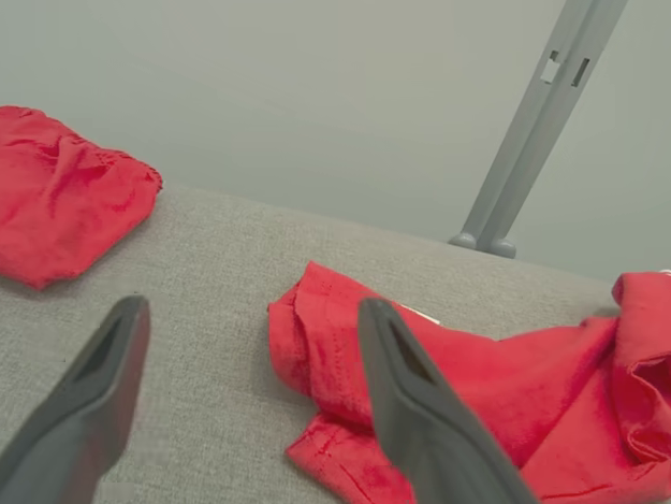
Camera-to-point 550,19 range in cm? Number only. Answer: 65.4
If you stretched a string from point 550,19 straight to point 494,356, how long would it be in cm? Number only. Answer: 50.7
the depth at point 494,356 in cm? Number only. Answer: 29.0
Give me the depth of point 273,61. I need it in cm. Number only. Answer: 63.3
So is point 168,218 further from the camera than 53 centimetres, would you say? Answer: No.
Quick one: depth of point 481,218 in cm? Number only. Answer: 76.0
